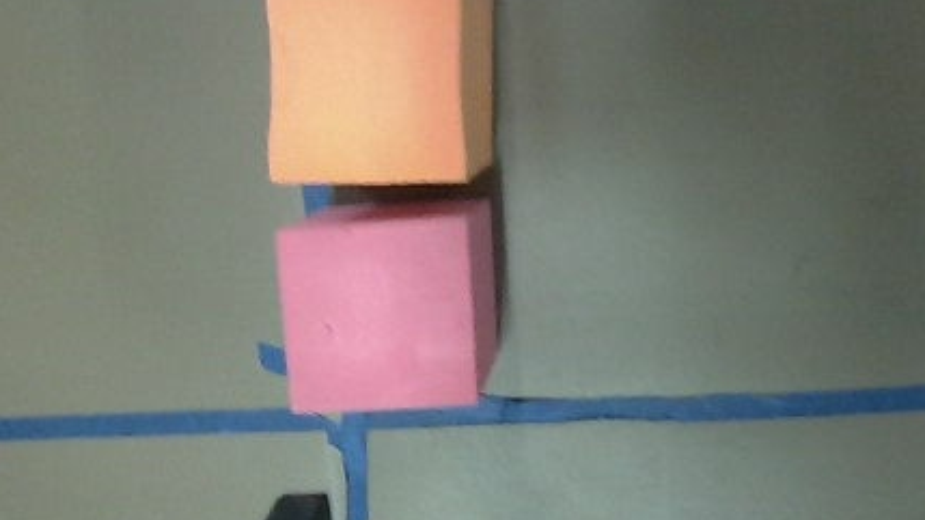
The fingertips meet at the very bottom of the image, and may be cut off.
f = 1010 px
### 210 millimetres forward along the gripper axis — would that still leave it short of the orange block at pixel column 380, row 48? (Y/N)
N

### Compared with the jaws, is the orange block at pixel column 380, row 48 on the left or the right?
left

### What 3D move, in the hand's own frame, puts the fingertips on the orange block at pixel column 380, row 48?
left 67 millimetres, up 72 millimetres, forward 144 millimetres

